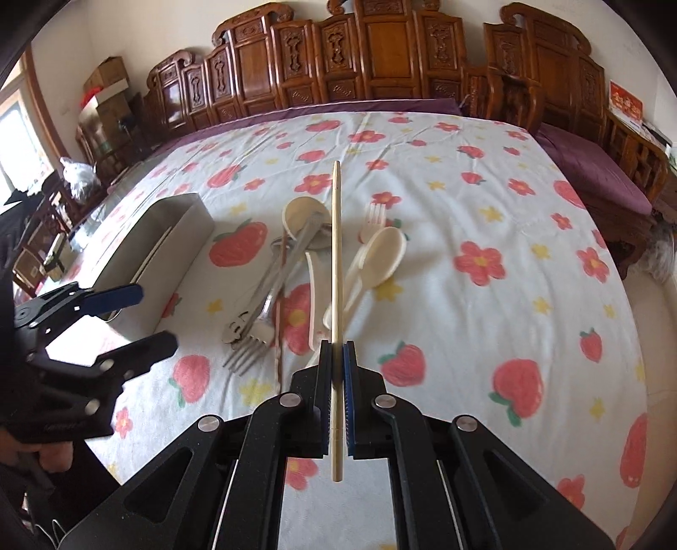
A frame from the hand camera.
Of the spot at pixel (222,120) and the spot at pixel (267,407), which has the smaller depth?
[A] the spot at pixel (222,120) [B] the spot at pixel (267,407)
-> B
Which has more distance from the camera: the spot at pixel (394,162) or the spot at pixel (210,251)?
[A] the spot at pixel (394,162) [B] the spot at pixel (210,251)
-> A
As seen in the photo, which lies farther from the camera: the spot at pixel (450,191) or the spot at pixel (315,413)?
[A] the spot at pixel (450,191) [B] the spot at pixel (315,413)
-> A
